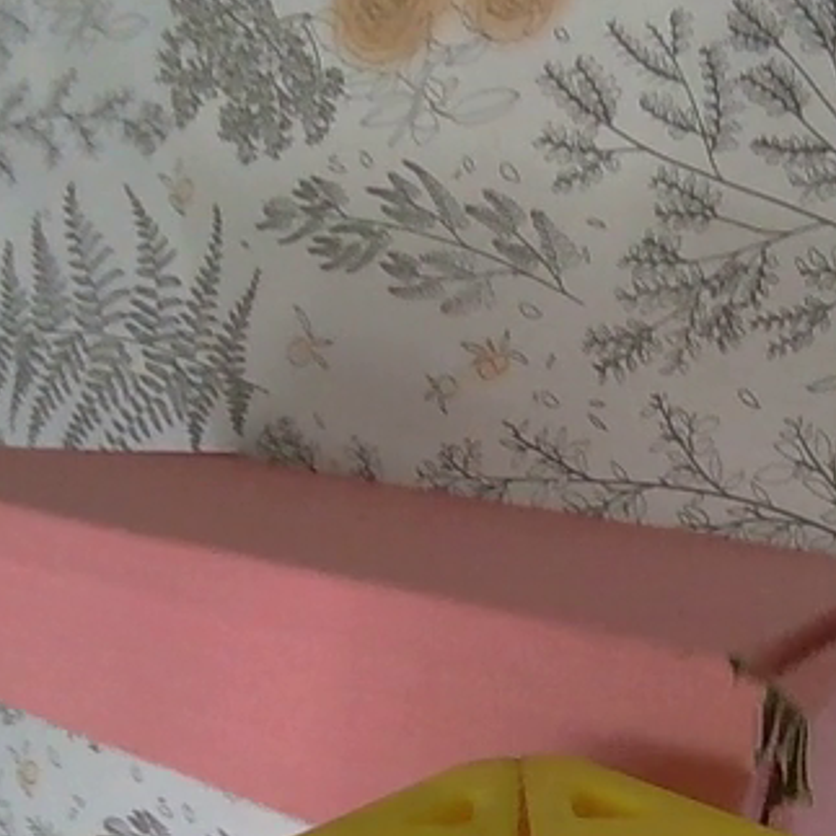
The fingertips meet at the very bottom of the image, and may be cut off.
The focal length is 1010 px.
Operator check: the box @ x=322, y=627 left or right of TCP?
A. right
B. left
B
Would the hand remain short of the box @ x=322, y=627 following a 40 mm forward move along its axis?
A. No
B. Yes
A
